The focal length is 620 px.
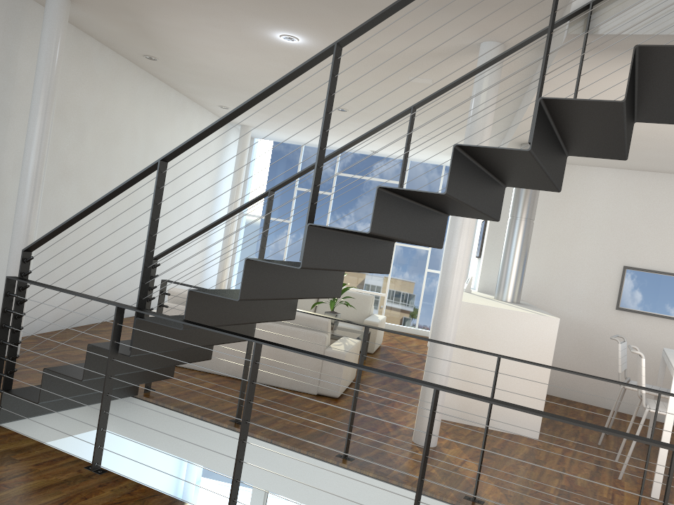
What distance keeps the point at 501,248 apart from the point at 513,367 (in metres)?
2.11

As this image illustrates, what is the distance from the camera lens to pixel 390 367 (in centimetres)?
596

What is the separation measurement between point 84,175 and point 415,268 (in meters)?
4.90

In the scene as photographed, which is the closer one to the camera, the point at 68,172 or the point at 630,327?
the point at 68,172

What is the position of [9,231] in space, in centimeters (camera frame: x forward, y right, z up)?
(444, -233, 15)

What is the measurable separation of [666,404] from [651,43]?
227 cm

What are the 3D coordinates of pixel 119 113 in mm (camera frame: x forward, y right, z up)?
(5603, -1941, 1243)

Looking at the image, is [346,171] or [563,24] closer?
[563,24]

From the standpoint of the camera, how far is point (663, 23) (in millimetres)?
2639

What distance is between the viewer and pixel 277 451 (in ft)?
10.9

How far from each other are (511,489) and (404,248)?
579 centimetres

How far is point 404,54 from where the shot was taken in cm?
413

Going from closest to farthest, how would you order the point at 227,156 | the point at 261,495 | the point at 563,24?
1. the point at 563,24
2. the point at 261,495
3. the point at 227,156

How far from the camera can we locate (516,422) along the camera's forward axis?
4269 millimetres

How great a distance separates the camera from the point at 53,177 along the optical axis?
4.83 m

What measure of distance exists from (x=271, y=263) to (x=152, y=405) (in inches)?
65.5

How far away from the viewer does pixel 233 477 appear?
2286mm

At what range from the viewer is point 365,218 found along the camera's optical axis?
8.93 meters

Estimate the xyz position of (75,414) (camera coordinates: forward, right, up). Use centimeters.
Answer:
(366, -154, -95)

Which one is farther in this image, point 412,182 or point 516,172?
point 412,182

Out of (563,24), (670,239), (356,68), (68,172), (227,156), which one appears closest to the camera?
(563,24)

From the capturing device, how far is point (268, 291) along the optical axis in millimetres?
2572

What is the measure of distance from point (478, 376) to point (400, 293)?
454cm
